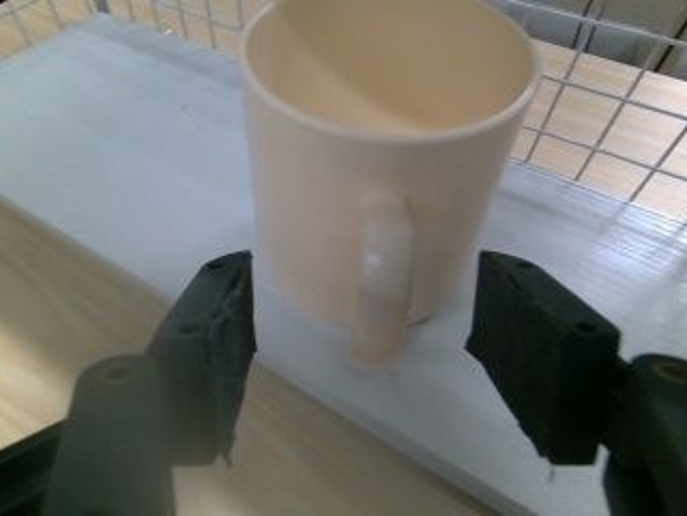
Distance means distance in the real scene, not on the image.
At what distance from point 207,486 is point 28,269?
13.0 cm

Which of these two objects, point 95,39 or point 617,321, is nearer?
point 617,321

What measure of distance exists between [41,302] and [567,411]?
0.204 m

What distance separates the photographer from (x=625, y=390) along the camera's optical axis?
0.072m

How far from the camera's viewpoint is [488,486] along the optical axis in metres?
0.148

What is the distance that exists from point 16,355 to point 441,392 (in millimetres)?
166

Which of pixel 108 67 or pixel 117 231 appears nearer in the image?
pixel 117 231

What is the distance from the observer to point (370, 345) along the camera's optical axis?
0.404ft

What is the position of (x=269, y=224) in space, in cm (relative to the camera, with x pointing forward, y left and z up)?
(15.1, 2.4, 1.1)

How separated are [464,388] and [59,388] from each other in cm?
15.2

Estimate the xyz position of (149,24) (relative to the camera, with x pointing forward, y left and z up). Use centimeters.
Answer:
(33.3, 14.2, 17.0)

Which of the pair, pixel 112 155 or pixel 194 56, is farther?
pixel 194 56

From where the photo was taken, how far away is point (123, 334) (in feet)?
0.616

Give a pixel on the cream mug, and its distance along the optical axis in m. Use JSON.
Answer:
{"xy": [385, 162], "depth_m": 0.111}

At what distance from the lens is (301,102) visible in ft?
0.546

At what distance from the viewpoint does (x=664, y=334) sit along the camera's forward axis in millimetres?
185

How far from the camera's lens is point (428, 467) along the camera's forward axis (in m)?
0.163

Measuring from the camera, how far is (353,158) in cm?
11.1
